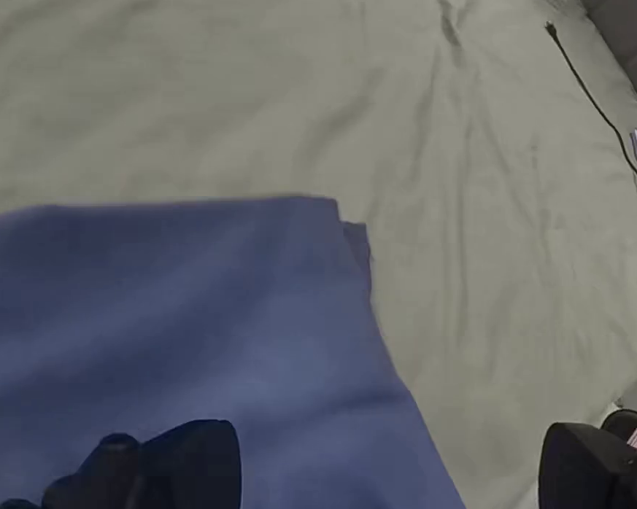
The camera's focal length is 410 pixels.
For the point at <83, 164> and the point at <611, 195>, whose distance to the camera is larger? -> the point at <611, 195>
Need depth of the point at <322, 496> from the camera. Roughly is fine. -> 165 mm
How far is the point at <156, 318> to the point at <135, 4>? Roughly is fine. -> 191 mm
